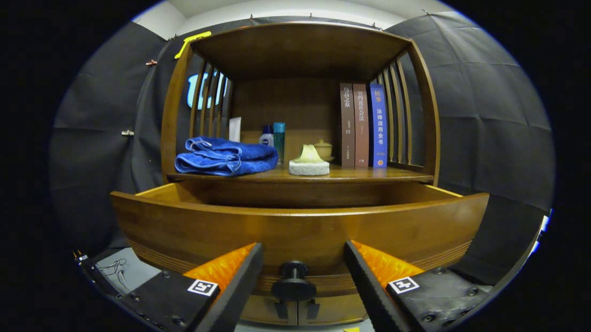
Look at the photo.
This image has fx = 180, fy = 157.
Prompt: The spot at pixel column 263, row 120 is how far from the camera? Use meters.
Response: Around 0.608 meters.

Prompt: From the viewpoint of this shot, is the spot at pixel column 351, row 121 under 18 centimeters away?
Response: No

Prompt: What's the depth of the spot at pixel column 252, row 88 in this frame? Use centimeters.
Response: About 59.9 centimeters.

